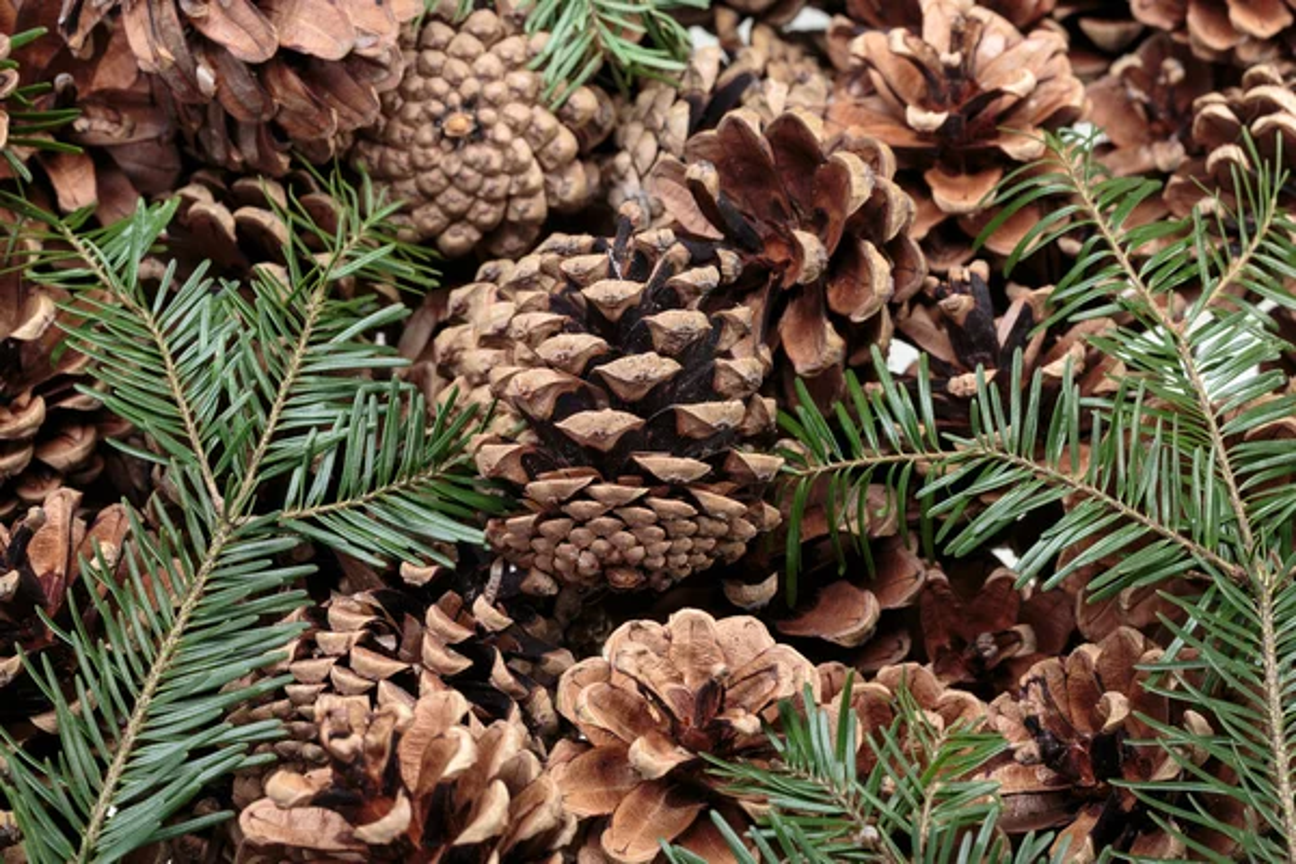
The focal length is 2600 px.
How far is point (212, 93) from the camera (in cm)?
44.5
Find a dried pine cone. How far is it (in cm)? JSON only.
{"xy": [618, 409], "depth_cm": 41.6}
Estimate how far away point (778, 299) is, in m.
0.45
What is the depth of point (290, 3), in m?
0.45
